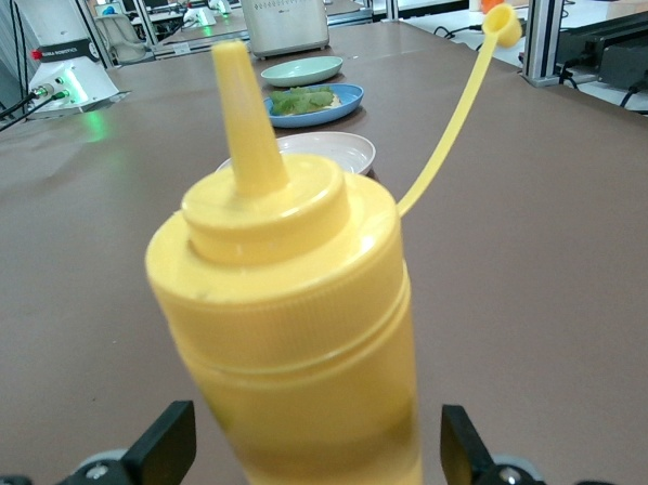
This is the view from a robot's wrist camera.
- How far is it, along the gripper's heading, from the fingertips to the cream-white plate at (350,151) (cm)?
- Approx. 40.2 cm.
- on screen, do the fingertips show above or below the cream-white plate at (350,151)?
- Below.
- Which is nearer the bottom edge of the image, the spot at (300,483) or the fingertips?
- The spot at (300,483).
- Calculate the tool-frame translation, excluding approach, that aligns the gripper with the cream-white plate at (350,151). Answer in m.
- Right 0.016 m; up 0.158 m.
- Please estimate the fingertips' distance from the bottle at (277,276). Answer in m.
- Approx. 0.101 m.
